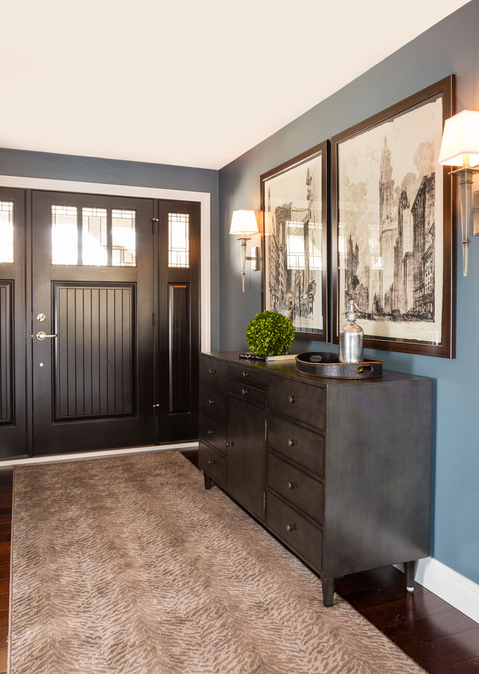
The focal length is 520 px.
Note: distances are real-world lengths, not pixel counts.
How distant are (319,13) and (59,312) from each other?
300 cm

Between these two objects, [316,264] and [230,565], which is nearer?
[230,565]

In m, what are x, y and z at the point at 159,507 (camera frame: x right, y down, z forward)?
(-0.50, 1.06, 3.27)

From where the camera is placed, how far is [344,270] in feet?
9.52

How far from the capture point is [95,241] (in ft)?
14.4

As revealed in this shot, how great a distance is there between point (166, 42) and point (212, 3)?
0.38m

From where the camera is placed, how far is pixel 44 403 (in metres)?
4.28

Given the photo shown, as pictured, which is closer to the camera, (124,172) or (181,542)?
(181,542)

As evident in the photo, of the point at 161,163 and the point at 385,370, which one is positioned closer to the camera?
the point at 385,370

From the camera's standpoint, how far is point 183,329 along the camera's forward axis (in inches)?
185

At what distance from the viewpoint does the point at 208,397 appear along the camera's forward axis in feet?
11.4

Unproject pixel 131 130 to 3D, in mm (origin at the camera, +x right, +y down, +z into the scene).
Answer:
(-755, -1438, 3646)

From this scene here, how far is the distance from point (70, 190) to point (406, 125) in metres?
2.83

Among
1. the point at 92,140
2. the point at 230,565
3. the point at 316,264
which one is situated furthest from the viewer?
the point at 92,140

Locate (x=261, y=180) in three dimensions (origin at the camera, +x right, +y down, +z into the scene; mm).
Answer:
(163, -1143, 3834)

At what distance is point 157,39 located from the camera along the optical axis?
240 cm

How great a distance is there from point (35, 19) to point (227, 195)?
244 cm

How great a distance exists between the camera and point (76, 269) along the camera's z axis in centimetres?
430

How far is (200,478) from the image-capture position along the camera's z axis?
3854 millimetres

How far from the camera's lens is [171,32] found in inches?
92.4

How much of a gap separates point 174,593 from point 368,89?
2603mm

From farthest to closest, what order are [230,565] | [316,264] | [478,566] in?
1. [316,264]
2. [230,565]
3. [478,566]

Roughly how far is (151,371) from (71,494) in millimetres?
1358
